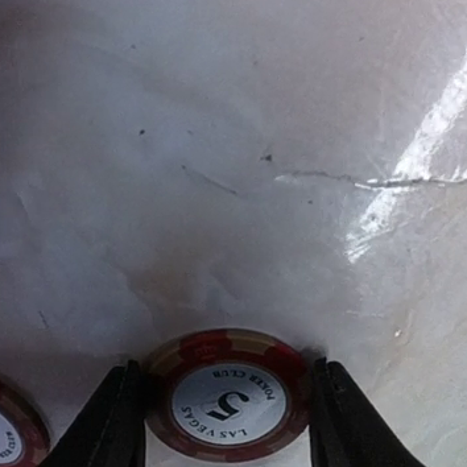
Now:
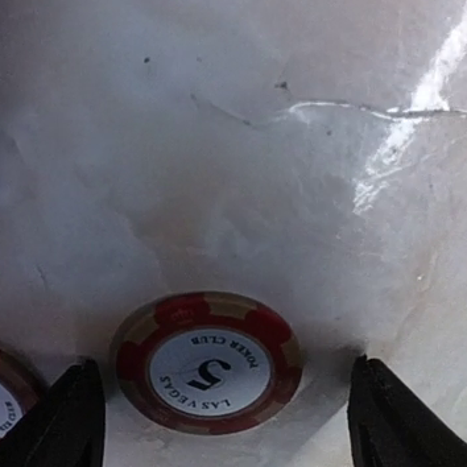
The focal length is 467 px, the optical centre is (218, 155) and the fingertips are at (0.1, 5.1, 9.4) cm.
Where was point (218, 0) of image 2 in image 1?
[208, 77]
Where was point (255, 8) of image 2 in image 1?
[243, 85]
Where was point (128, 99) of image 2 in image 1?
[125, 167]
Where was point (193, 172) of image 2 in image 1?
[183, 235]
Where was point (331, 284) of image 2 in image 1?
[311, 338]
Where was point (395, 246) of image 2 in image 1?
[373, 304]
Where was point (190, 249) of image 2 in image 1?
[180, 304]
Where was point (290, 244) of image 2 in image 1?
[273, 302]
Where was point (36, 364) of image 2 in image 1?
[36, 399]
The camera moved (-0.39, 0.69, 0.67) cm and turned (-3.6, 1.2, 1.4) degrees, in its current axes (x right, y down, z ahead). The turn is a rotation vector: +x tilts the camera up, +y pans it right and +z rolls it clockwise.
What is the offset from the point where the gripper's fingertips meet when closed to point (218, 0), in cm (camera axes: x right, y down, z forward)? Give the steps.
In image 1: (208, 77)
Lens distortion: too large to triangulate
Estimated depth ~ 7.5 cm
Right of the camera = (x - centre x) * depth / focal length = (218 - 218) * 7.5 / 467 = 0.0 cm
Down from the camera = (y - centre y) * depth / focal length = (0 - 155) * 7.5 / 467 = -2.5 cm
Offset = (right, down, depth) - fingertips = (0.0, -2.5, 7.5) - (0.1, 5.1, 9.4) = (-0.1, -7.6, -1.9) cm
Between the fingers? no
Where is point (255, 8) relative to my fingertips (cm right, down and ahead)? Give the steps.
In image 1: (243, 85)
Lens distortion: too large to triangulate
Estimated depth ~ 7.6 cm
Right of the camera = (x - centre x) * depth / focal length = (255 - 218) * 7.6 / 467 = 0.6 cm
Down from the camera = (y - centre y) * depth / focal length = (8 - 155) * 7.6 / 467 = -2.4 cm
Offset = (right, down, depth) - fingertips = (0.6, -2.4, 7.6) - (0.1, 5.1, 9.4) = (0.5, -7.5, -1.8) cm
Between the fingers? no
